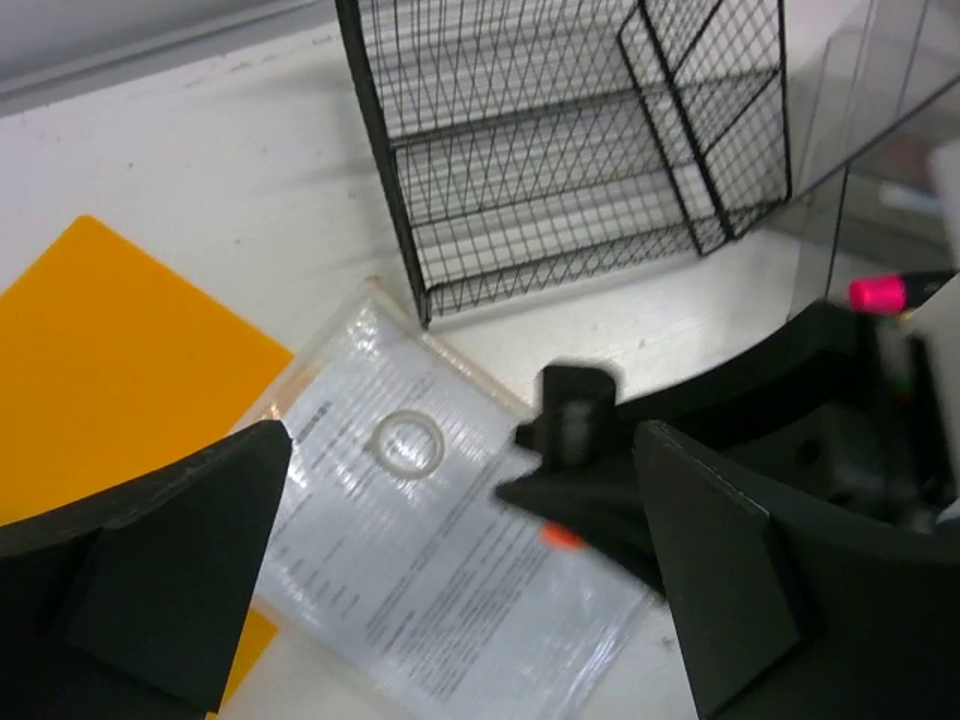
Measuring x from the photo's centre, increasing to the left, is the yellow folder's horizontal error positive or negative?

Positive

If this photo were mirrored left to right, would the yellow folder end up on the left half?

No

